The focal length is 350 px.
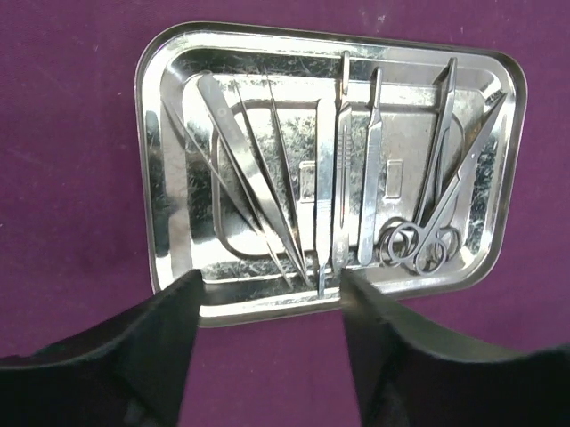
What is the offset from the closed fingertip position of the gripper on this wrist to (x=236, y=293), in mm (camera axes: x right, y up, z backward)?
(-26, -23, -68)

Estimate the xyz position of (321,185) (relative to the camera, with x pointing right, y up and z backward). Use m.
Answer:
(0.019, 0.019, -0.216)

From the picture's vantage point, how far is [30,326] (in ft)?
0.609

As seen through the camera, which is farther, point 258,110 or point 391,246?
point 391,246

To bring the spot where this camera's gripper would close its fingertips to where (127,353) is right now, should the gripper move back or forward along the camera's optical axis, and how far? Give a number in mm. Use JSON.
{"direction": "back", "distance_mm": 71}

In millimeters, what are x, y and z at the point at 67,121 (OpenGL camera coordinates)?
(-110, 47, -170)

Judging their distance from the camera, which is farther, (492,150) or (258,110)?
(492,150)

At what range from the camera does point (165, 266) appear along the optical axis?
0.197 metres

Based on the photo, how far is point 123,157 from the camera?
181 millimetres

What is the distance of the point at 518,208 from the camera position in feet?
0.890

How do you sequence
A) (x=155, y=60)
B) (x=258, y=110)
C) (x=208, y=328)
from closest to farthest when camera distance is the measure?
(x=155, y=60) < (x=258, y=110) < (x=208, y=328)

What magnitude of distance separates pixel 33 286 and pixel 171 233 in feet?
0.248

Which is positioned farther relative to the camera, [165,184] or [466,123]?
[466,123]

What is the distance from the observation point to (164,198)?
0.190m

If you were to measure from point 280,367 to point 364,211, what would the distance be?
0.122 meters

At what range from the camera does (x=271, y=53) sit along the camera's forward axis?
0.619ft

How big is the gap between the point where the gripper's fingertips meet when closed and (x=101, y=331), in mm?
75

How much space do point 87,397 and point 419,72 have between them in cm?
23.2

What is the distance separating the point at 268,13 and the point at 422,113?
11.4 centimetres

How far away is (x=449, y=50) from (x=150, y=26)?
179 mm

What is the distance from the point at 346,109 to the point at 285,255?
0.318 ft

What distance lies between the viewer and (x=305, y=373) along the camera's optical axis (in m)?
0.246

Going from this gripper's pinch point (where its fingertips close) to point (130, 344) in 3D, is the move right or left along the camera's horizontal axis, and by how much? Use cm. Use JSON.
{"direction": "left", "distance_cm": 2.8}

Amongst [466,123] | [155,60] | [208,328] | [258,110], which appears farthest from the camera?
[466,123]

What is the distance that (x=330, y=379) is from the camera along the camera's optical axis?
0.254 meters

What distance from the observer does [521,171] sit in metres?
0.263

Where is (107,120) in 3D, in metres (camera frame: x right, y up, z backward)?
(-0.093, 0.049, -0.175)
